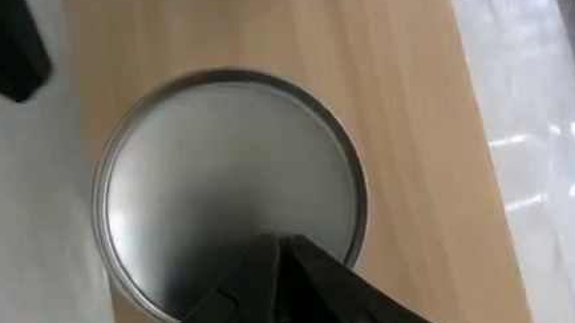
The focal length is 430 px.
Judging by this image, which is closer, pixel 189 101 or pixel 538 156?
pixel 189 101

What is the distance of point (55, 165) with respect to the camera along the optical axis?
22.5cm

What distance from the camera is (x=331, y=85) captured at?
0.215m

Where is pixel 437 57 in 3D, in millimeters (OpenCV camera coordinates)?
(75, -52, 228)

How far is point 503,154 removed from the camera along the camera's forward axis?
27.8 cm

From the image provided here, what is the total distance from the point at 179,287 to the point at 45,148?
17.1 cm

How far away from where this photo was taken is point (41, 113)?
0.748 feet

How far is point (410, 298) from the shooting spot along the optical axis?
206 millimetres

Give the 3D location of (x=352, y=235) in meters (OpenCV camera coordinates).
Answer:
(0.016, 0.019, 0.112)

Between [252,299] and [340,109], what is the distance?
0.505 ft

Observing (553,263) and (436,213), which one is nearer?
(436,213)

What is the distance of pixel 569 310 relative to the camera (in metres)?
0.270

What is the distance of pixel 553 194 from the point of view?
0.280m

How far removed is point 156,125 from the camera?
0.336 feet

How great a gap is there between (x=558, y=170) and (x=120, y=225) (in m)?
0.278

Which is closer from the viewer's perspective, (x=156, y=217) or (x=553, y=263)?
(x=156, y=217)

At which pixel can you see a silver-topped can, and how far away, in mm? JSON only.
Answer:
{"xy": [229, 181], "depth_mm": 105}

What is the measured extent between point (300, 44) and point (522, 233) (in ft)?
0.583
